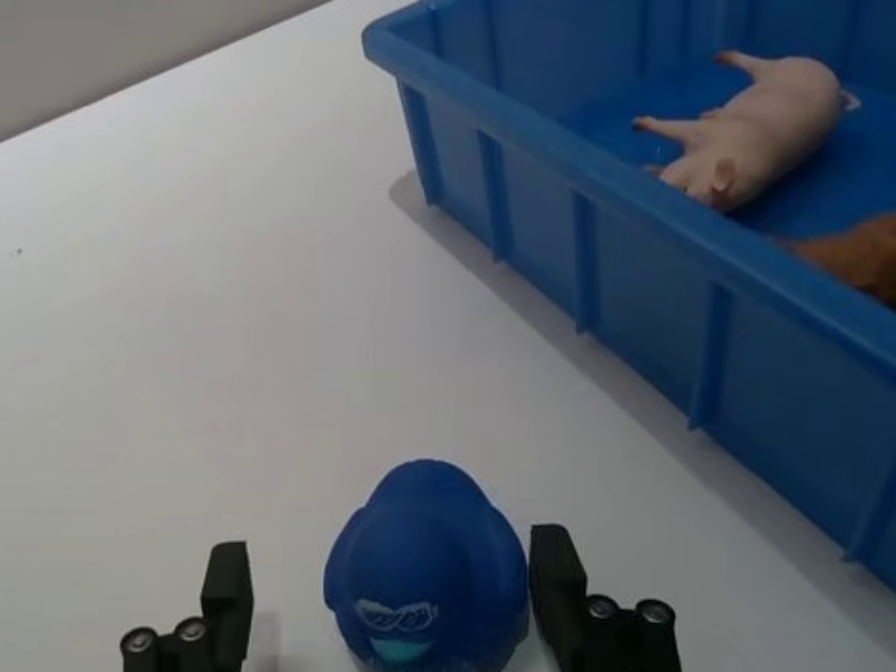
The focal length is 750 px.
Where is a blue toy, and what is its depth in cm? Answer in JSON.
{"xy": [423, 577], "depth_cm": 14.7}
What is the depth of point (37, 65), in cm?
42.4
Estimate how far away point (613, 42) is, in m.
0.30
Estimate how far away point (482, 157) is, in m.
0.23
